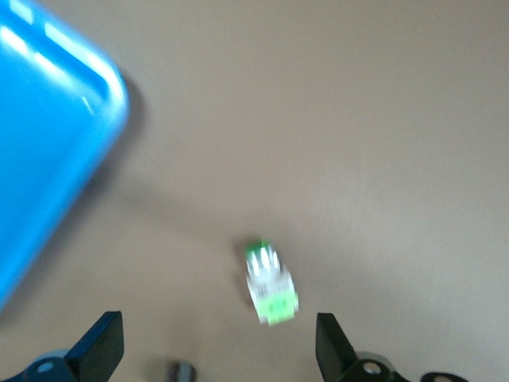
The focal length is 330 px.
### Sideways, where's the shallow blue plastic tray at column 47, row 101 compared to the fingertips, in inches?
Just about 5.8 inches to the left.

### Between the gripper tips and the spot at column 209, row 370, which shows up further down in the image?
In the image, the spot at column 209, row 370 appears further down.

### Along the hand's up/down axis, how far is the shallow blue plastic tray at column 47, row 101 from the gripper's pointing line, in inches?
About 5.5 inches up.

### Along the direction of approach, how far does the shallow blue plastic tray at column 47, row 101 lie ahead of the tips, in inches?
4.6 inches ahead.

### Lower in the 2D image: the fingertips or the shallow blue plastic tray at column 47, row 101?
The fingertips are lower in the 2D image.

